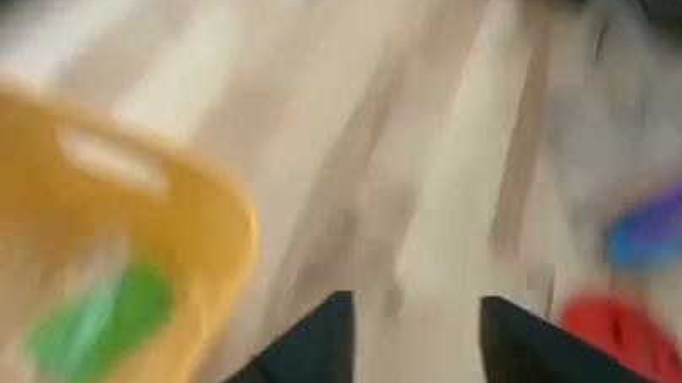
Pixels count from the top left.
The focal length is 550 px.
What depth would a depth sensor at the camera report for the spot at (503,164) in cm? Approx. 39.1 cm
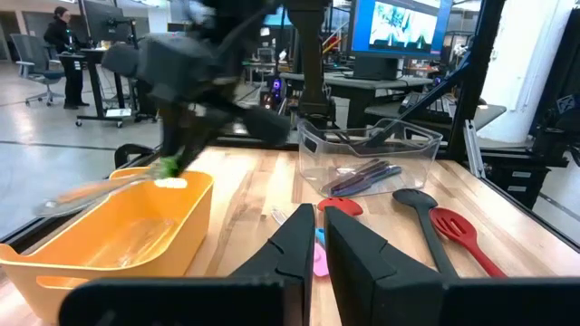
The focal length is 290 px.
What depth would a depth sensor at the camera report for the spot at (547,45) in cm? Approx. 292.4 cm
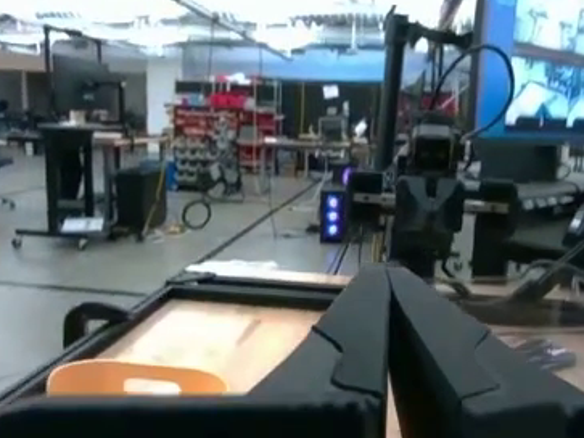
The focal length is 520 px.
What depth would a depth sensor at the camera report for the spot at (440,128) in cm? Approx. 57.4 cm
